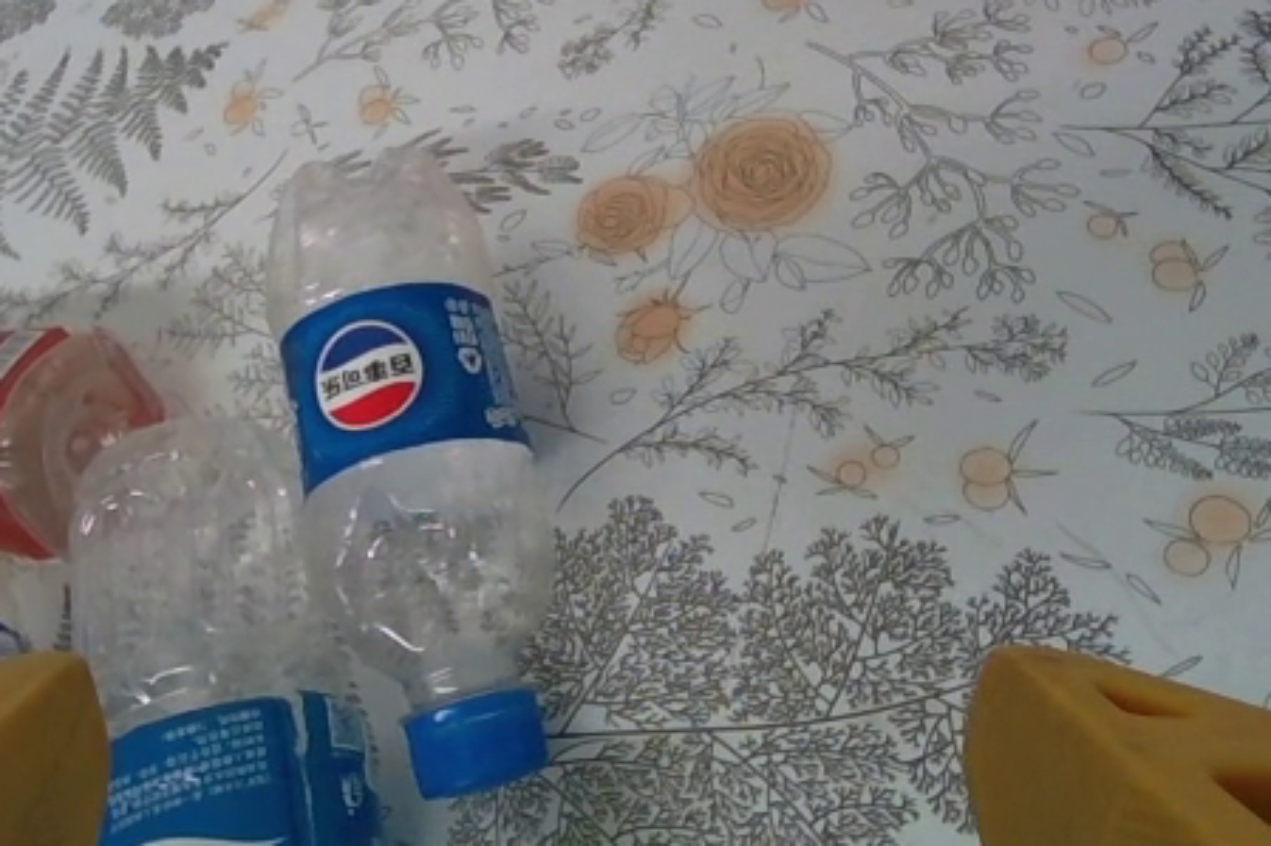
Is the Pepsi bottle seen at (400, 445) wider than 20 millimeters in width? -> yep
In which horizontal direction must the Pocari Sweat bottle seen at (202, 756) be translated to be centred in the frame? -> right
Measured from the Pocari Sweat bottle seen at (202, 756), is the Pepsi bottle seen at (400, 445) up or down in the camera frame? -> up
